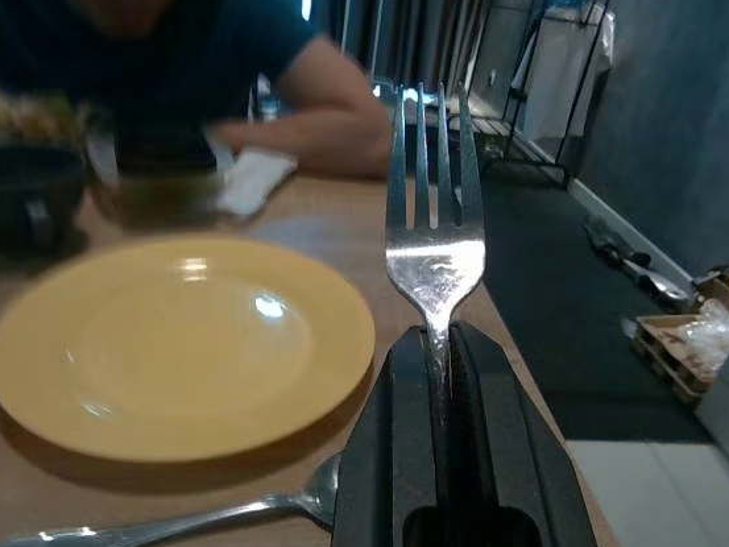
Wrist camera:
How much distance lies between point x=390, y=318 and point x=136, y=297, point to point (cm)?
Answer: Estimated: 16.9 cm.
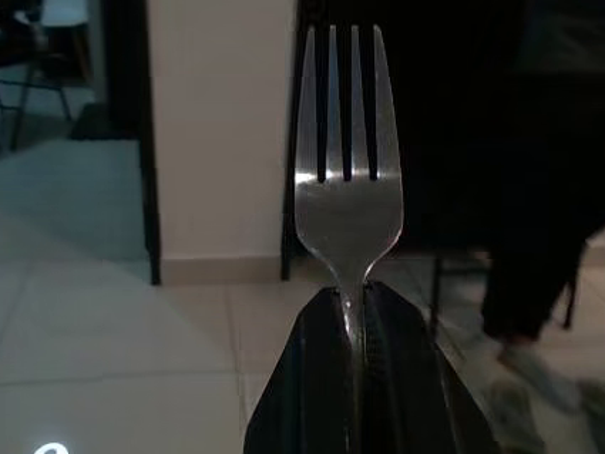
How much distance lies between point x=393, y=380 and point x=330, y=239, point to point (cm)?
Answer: Estimated: 4.2 cm.
